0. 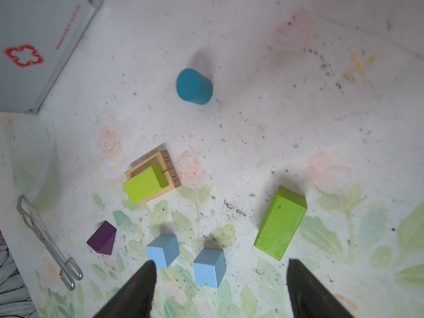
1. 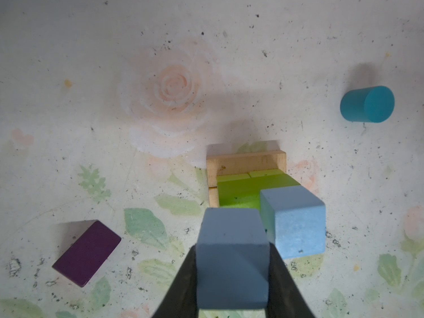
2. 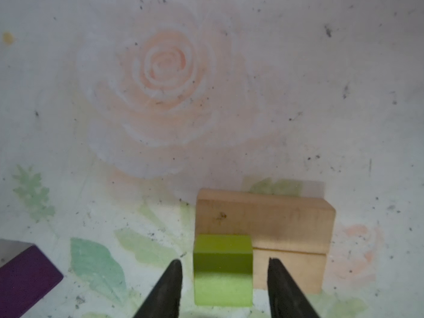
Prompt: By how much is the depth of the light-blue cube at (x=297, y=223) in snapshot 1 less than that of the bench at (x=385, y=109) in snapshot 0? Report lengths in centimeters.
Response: 4.7 cm

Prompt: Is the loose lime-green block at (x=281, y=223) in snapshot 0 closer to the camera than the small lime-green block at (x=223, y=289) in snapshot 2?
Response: Nope

